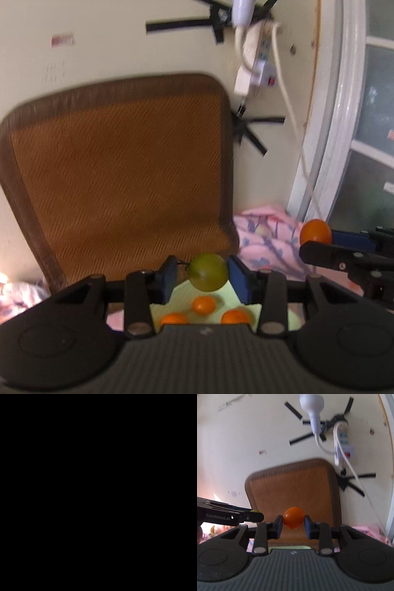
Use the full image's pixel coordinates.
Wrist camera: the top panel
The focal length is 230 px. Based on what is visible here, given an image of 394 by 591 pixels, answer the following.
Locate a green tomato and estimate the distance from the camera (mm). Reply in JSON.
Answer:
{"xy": [207, 272], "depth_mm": 140}

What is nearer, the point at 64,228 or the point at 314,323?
the point at 314,323

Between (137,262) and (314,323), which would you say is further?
(137,262)

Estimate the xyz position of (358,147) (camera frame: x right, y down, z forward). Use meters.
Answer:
(0.377, -0.121, 0.424)

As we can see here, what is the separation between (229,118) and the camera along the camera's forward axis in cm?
37.5

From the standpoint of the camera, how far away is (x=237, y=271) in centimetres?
12.7

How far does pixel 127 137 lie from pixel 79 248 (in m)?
0.19

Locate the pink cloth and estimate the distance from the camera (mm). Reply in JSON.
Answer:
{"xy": [264, 242], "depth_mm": 455}

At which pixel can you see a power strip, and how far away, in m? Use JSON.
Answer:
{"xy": [257, 68], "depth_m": 0.297}

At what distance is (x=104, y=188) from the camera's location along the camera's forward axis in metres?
0.31

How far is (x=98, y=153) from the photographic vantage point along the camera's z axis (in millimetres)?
283

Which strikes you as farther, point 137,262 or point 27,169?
point 137,262

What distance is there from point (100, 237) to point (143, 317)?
305 millimetres

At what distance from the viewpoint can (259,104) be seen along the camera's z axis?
1.359ft

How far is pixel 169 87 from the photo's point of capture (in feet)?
0.97

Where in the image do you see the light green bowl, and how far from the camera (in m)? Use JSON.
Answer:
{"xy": [248, 310], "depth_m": 0.291}

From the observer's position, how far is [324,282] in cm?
8.2

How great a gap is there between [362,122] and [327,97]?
109 millimetres

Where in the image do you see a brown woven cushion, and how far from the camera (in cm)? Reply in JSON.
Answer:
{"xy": [118, 178], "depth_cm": 31.5}

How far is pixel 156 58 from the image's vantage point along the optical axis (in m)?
0.28

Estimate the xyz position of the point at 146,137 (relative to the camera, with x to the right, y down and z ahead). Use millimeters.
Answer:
(-72, -85, 309)

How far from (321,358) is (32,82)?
0.35 m
